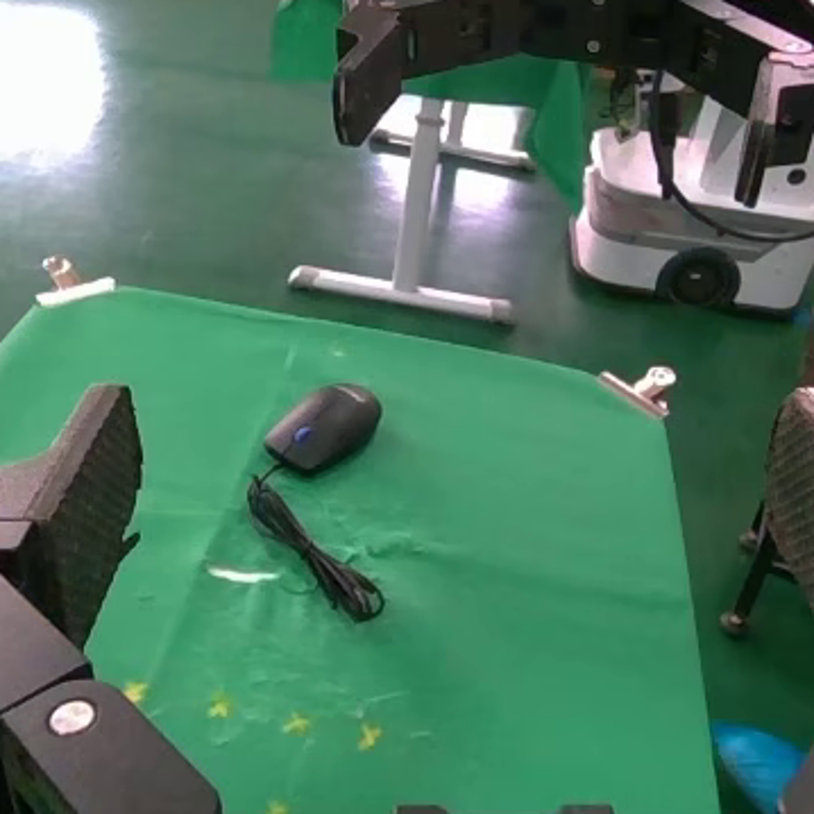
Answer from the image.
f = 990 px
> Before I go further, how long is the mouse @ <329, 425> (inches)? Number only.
3.5
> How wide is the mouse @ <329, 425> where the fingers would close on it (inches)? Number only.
2.3
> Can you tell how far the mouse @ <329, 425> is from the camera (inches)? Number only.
29.8
